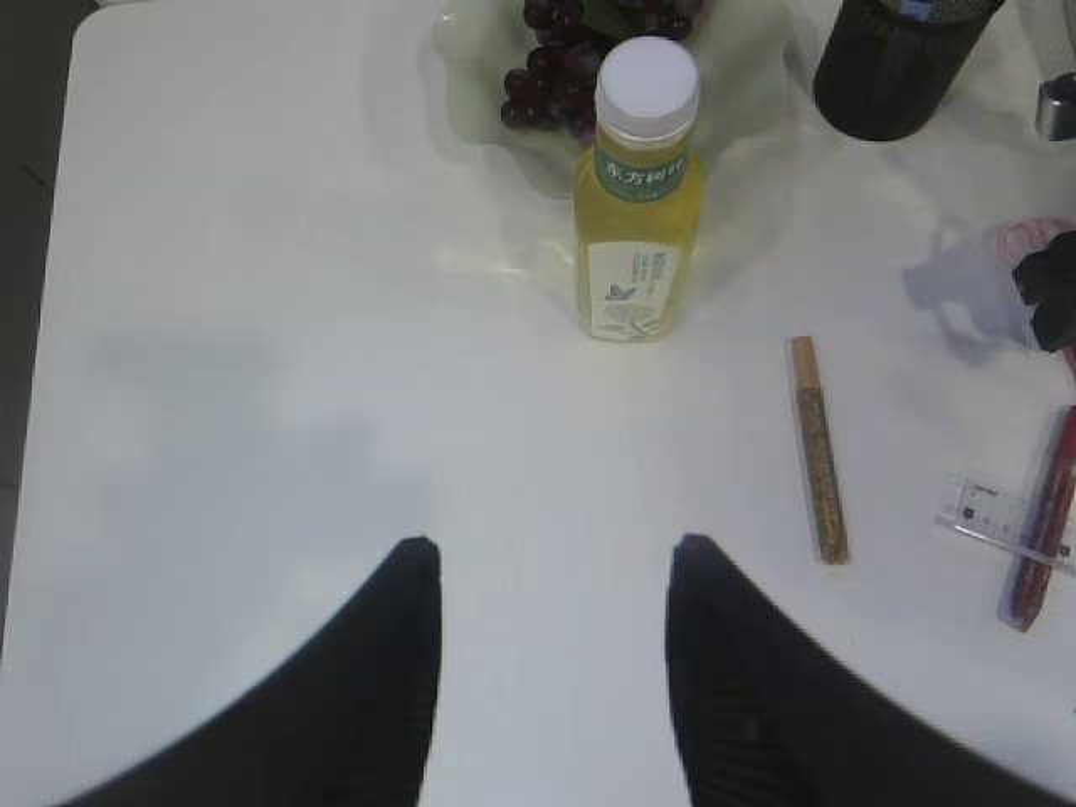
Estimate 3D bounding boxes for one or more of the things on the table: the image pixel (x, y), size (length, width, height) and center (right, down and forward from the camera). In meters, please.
1. yellow juice bottle: [639, 190], [0.056, 0.051, 0.200], [0.049, -0.085, 0.407] m

